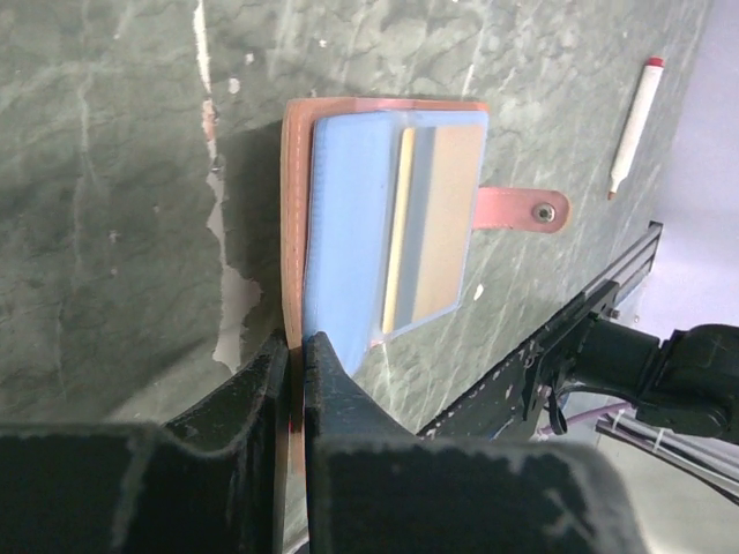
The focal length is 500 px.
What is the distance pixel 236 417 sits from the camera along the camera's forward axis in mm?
82

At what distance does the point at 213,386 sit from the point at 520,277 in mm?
244

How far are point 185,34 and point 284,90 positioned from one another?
35mm

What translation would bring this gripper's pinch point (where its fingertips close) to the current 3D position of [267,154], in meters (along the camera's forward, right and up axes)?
(0.002, -0.011, 0.056)

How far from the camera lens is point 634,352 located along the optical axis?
44.2 cm

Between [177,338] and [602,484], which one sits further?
[177,338]

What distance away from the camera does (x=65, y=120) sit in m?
0.103

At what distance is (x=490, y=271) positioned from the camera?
30.7 cm

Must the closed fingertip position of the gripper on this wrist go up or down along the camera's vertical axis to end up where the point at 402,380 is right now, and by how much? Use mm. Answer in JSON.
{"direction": "down", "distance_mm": 35}

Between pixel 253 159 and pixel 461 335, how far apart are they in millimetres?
191

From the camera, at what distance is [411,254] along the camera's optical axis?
179mm

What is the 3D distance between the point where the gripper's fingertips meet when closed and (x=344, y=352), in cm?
1.9

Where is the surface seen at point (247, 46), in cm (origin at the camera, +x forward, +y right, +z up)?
(13.4, -3.3, 6.3)

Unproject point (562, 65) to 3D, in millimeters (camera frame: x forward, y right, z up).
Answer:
(297, 110, 122)

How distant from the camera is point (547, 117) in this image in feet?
0.993

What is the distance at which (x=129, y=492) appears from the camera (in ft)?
0.101

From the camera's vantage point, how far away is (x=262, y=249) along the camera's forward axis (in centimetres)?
16.0

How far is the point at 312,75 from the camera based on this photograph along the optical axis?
155mm

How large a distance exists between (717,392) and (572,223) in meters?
0.162

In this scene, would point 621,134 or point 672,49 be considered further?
point 672,49

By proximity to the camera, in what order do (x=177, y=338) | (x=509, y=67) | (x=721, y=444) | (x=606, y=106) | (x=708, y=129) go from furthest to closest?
(x=721, y=444) → (x=708, y=129) → (x=606, y=106) → (x=509, y=67) → (x=177, y=338)

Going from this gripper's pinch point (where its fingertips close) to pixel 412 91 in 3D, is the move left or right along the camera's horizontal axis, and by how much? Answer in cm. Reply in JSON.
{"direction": "right", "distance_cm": 3.7}

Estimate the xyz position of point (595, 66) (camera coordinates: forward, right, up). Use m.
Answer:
(0.336, 0.145, 0.136)

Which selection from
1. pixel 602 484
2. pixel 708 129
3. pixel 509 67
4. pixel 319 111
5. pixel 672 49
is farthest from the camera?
pixel 708 129

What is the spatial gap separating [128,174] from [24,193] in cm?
2.4

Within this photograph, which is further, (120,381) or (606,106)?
(606,106)

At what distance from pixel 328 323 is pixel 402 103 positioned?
8.0 cm
